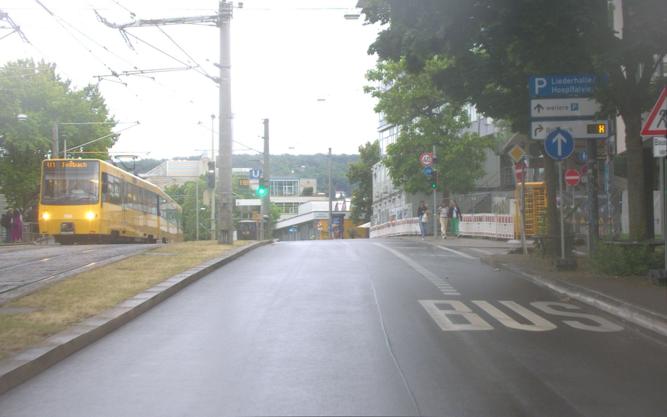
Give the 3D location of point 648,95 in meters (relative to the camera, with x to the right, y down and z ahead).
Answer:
(5.57, -1.90, 20.93)

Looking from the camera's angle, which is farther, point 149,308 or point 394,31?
point 394,31

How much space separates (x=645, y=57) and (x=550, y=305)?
5.53 metres

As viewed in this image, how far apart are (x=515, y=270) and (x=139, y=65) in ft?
61.4

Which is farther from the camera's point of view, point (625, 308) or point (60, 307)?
point (625, 308)

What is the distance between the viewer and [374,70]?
69.7 metres

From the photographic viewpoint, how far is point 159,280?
58.9ft

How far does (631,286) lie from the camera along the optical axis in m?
16.6

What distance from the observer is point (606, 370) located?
10058 millimetres

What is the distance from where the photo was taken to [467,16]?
20625 millimetres

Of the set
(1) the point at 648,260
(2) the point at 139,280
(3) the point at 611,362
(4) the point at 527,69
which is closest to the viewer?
(3) the point at 611,362

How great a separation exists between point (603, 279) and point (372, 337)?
7.22 metres

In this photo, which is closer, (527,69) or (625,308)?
(625,308)

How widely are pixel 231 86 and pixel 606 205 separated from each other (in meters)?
14.9

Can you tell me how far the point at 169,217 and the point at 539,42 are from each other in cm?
4592

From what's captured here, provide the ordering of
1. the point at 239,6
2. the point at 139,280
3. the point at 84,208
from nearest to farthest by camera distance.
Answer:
1. the point at 139,280
2. the point at 239,6
3. the point at 84,208

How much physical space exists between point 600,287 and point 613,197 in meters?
27.2

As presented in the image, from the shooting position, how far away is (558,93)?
30.5 metres

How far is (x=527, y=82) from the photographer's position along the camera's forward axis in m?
32.0

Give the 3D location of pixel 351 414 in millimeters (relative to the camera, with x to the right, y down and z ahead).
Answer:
(134, 1384, 7917)

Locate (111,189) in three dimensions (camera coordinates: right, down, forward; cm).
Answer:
(-881, -59, 4775)

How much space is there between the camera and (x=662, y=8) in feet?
64.9

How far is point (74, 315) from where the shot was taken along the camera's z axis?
1279 cm
